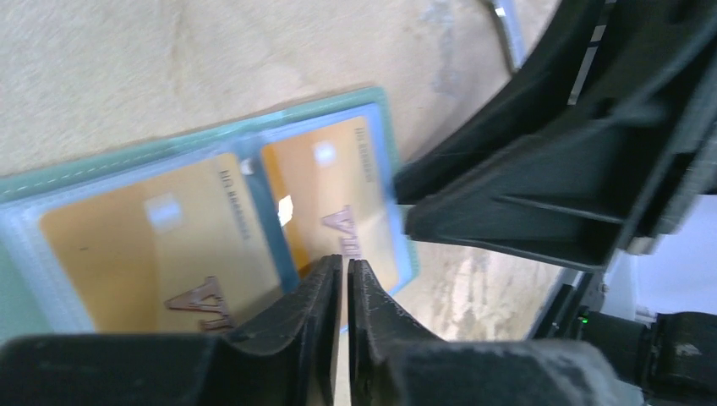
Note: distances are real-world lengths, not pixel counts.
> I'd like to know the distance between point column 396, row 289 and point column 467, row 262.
78 millimeters
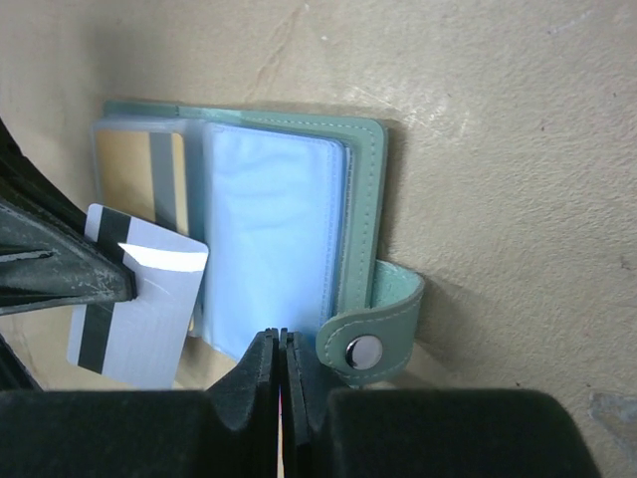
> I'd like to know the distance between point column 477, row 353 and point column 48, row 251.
164 millimeters
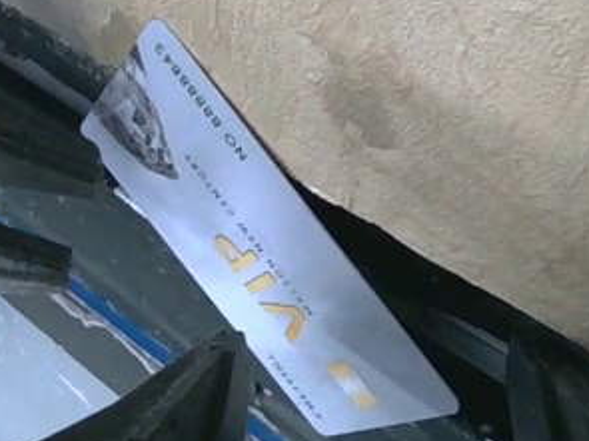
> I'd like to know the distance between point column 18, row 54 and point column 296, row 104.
89 millimeters
